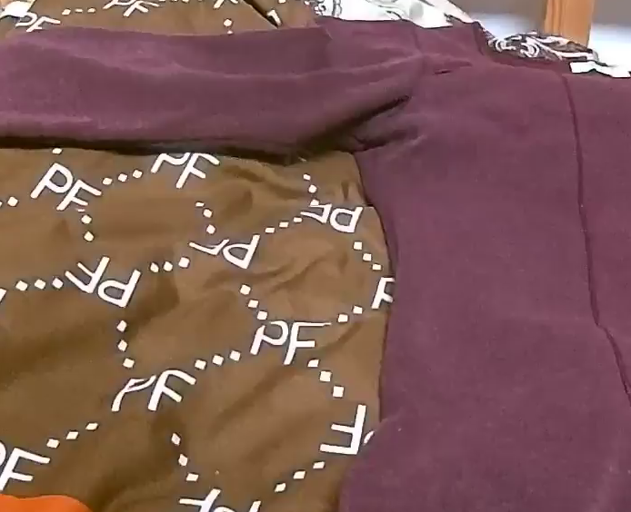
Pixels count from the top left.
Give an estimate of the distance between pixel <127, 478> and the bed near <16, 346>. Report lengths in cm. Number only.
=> 7.2
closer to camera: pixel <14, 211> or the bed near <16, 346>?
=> bed near <16, 346>
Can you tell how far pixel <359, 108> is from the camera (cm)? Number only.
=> 42.8
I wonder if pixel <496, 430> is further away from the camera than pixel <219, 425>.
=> Nope.
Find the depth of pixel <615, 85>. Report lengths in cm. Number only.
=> 44.5
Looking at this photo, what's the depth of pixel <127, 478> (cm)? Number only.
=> 24.6
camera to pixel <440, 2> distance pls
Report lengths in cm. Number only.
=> 61.2
